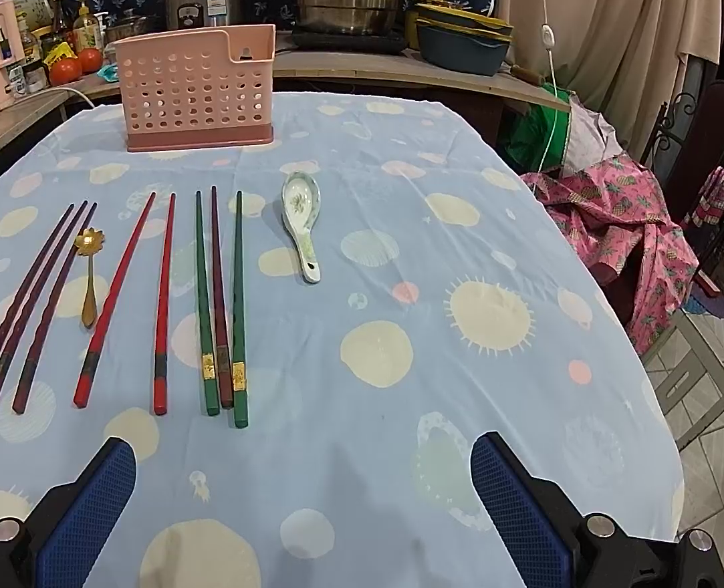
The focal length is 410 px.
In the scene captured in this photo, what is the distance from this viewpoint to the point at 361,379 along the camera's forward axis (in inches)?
9.19

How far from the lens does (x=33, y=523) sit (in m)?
0.06

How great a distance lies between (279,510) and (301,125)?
474 mm

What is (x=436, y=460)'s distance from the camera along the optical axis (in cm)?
20.1

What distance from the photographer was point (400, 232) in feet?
1.13

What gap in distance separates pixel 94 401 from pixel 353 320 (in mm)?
169

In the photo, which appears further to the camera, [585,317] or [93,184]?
[93,184]

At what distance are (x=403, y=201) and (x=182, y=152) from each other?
10.36 inches

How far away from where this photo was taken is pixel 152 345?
23.2cm

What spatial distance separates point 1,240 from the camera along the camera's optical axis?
0.961 feet

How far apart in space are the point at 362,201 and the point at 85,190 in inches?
11.48

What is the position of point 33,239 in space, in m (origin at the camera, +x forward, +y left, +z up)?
(0.297, 0.304, 0.059)

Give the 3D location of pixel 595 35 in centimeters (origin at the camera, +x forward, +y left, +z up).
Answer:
(99.5, -79.2, 84.5)

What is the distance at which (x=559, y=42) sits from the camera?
1039mm

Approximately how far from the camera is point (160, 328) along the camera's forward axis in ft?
0.78

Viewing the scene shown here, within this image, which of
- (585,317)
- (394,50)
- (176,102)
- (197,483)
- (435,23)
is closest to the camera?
(197,483)

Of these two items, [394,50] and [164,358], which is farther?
[394,50]

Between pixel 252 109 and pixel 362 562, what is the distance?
1.500 feet

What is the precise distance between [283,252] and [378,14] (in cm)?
84.1

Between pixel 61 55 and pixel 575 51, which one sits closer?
pixel 61 55

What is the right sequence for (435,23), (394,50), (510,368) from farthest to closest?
(394,50) > (435,23) > (510,368)

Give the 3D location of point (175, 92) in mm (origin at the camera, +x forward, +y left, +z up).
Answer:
(400, 204, 237)

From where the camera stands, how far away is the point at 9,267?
26.7 centimetres
